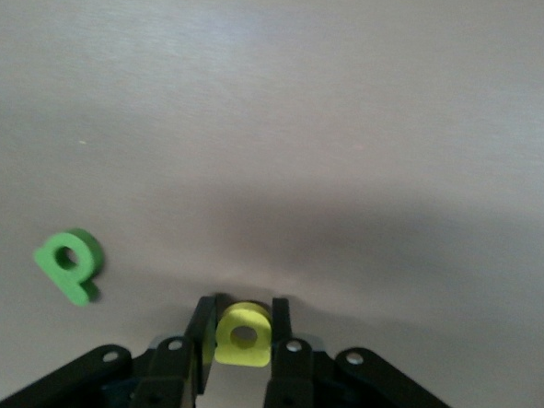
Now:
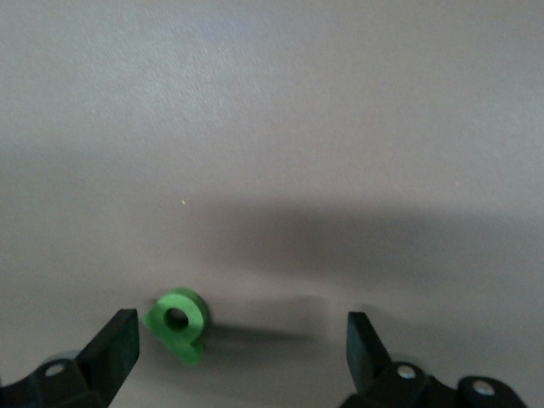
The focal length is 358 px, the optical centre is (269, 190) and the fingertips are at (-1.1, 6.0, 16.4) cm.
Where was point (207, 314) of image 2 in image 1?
[101, 259]
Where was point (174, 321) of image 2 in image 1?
[67, 260]
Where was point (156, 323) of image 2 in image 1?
[44, 258]
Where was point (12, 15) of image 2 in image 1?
out of view
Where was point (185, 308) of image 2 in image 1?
[76, 248]
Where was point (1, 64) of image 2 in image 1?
out of view
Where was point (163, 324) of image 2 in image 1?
[52, 260]
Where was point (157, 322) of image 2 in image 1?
[46, 257]
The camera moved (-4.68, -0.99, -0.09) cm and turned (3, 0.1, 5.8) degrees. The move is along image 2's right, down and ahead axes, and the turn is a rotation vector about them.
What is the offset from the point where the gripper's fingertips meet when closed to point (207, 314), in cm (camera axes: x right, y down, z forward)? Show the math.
Match in image 1: (101, 259)
Lens distortion: small
Without the rotation = (101, 259) rotated by (-3, -0.1, -5.8) degrees = (107, 296)
Parallax in x = 107 - 207 = -100 px
Pixels from centre = 107 - 269 = -162 px
Depth = (focal length × move right - pixels from centre × move ahead) / parallax = (358 × (-4.68) - (-162) × (-0.09)) / (-100) = (-1675.44 - 14.58) / (-100) = -1690.02 / (-100) = 16.9 cm
Right of the camera = (x - centre x) × depth / focal length = (207 - 269) × 16.9 / 358 = -2.9 cm
Down from the camera = (y - centre y) × depth / focal length = (314 - 190) × 16.9 / 358 = 5.9 cm
From the fingertips = (right, down, depth) - fingertips = (-2.9, 5.9, 16.9) - (-1.1, 6.0, 16.4) = (-1.8, -0.1, 0.5) cm
Would the fingertips close on that exact spot? maybe
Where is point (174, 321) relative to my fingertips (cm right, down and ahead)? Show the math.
Match in image 1: (67, 260)
Lens distortion: small
Without the rotation = (67, 260) rotated by (-3, -0.1, -5.8) degrees = (73, 300)
Parallax in x = 73 - 174 = -101 px
Pixels from centre = 73 - 269 = -196 px
Depth = (focal length × move right - pixels from centre × move ahead) / parallax = (358 × (-4.68) - (-196) × (-0.09)) / (-101) = (-1675.44 - 17.64) / (-101) = -1693.08 / (-101) = 16.8 cm
Right of the camera = (x - centre x) × depth / focal length = (174 - 269) × 16.8 / 358 = -4.5 cm
Down from the camera = (y - centre y) × depth / focal length = (321 - 190) × 16.8 / 358 = 6.1 cm
From the fingertips = (right, down, depth) - fingertips = (-4.5, 6.1, 16.8) - (-1.1, 6.0, 16.4) = (-3.4, 0.1, 0.4) cm
Would the fingertips close on that exact spot? maybe
